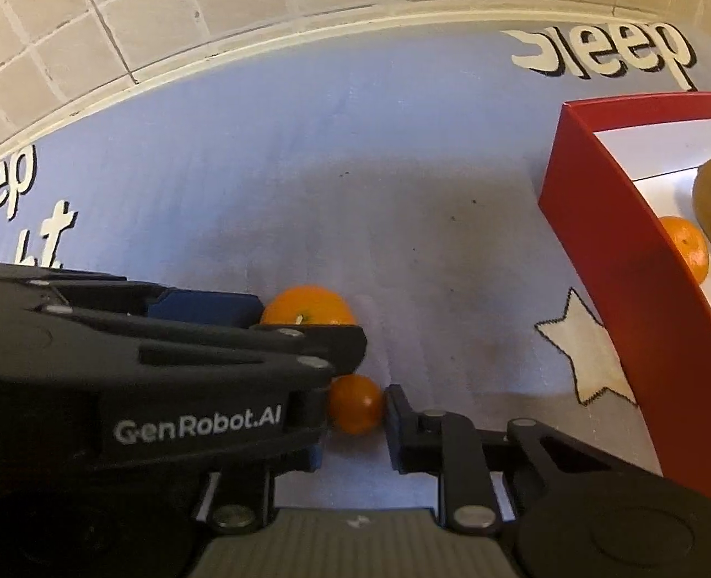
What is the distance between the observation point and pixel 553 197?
182mm

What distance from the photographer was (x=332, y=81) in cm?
25.9

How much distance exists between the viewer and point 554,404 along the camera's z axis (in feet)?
0.49

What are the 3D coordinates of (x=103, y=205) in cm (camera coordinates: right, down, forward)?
(-17.4, -5.8, 24.2)

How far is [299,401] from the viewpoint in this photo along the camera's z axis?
0.09 m

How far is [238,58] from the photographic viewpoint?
0.28m

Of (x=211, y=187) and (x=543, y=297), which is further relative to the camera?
(x=211, y=187)

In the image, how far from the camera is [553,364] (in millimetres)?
159

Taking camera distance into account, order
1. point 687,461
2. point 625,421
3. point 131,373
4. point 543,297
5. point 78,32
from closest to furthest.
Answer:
point 131,373 < point 687,461 < point 625,421 < point 543,297 < point 78,32

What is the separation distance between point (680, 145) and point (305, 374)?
9.63 inches

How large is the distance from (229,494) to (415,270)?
143 millimetres

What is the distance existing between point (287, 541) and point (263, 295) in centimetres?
15.1

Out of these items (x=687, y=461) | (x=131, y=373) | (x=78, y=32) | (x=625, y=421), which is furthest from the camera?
(x=78, y=32)

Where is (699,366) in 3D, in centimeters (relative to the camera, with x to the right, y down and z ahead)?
(11.6, 2.6, 10.1)

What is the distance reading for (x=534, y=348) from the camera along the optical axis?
0.537ft

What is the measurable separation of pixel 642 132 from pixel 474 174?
0.324 feet

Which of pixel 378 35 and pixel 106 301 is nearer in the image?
pixel 106 301

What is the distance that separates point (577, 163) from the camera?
15.2 cm

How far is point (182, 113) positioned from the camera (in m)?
0.27

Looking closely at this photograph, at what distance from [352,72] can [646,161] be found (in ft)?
0.66

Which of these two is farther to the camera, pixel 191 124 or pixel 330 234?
pixel 191 124

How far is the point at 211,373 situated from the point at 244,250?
0.15 meters

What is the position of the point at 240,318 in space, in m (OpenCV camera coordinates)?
(-0.048, 0.012, 0.165)
